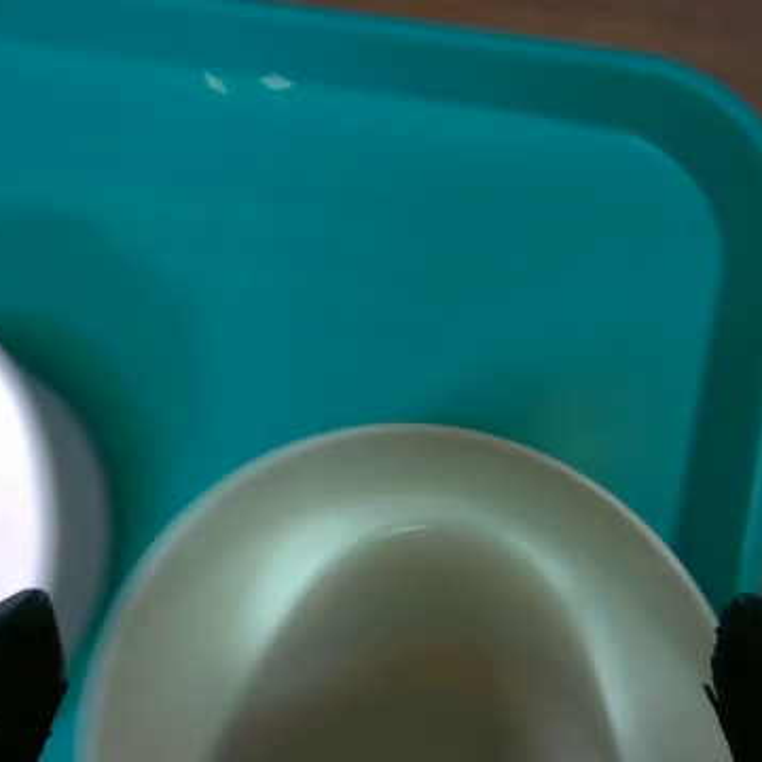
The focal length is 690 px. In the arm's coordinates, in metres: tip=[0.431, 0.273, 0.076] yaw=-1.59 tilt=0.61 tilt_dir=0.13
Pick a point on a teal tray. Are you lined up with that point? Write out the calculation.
Teal tray: pixel (295, 221)
Where the gripper would land if lowered straight down: (421, 571)
Error right in the picture ≈ -0.036 m
Error up in the picture ≈ 0.095 m
Picture right, in the arm's axes = (cos(yaw), sin(yaw)) = (cos(-1.59), sin(-1.59)) = (-0.019, -1.000)
Picture up, in the arm's axes = (-sin(yaw), cos(yaw)) = (1.000, -0.019)
Move = error right × picture right + error up × picture up = -0.036 × (-0.019, -1.000) + 0.095 × (1.000, -0.019) = (0.096, 0.034) m
Goal = tip + move = (0.431, 0.273) + (0.096, 0.034) = (0.527, 0.307) m
Length of the move = √(0.096² + 0.034²) = 0.102 m
Lined up (within 0.02 m)? 0.102 ≥ 0.02, so no
